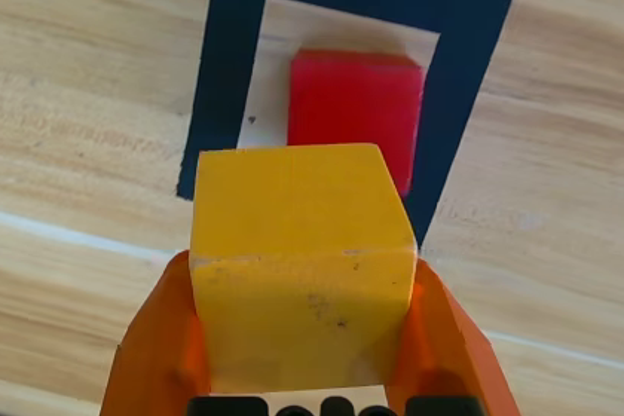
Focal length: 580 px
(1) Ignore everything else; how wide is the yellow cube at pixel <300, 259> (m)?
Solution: Probably around 0.044m.
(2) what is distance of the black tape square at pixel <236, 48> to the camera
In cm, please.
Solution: 21.3cm or so.
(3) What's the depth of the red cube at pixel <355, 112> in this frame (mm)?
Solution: 177mm, roughly.
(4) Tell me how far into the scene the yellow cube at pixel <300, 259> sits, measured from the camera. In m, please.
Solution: Around 0.112m.
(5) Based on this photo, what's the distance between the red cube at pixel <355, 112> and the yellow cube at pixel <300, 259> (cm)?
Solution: Just about 7.9cm.
